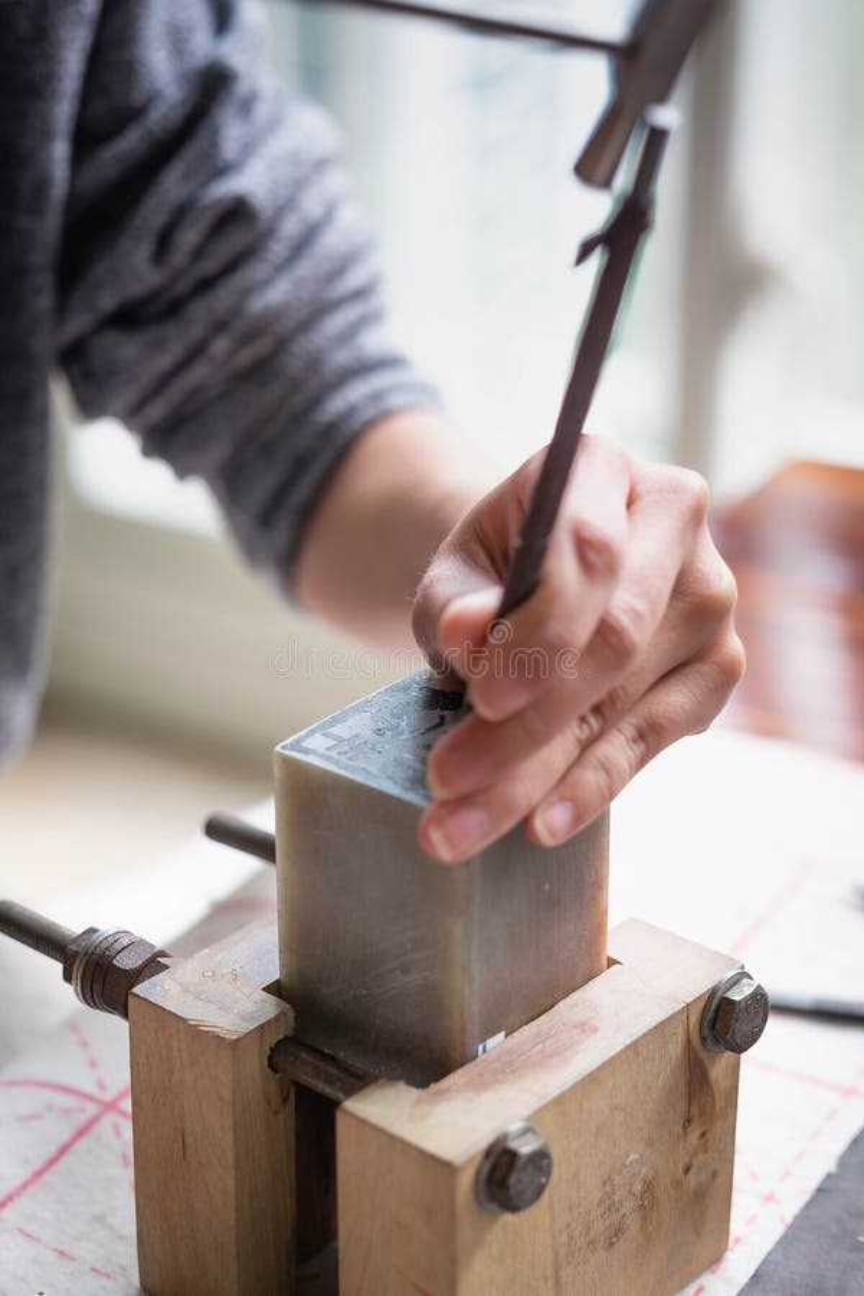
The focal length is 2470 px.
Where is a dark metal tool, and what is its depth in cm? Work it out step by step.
Position in the image: (589, 357)
Edge pixels: (503, 617), (663, 107)
Size in pixels = √((663 - 503)² + (617 - 107)²) = 535 px
Real size ≈ 11.0 cm
Distance = focal length · real size / size in pixels = 2470 · 11.0 / 535 = 50.8 cm
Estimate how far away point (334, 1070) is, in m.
0.559
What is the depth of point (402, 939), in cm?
55.1
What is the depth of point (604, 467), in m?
0.585
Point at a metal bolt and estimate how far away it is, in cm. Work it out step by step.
Position in the image: (514, 1171)
Edge pixels: (491, 1213), (536, 1131)
Size in pixels = √((536 - 491)² + (1213 - 1131)²) = 94 px
Real size ≈ 2.0 cm
Distance = focal length · real size / size in pixels = 2470 · 2.0 / 94 = 52.6 cm
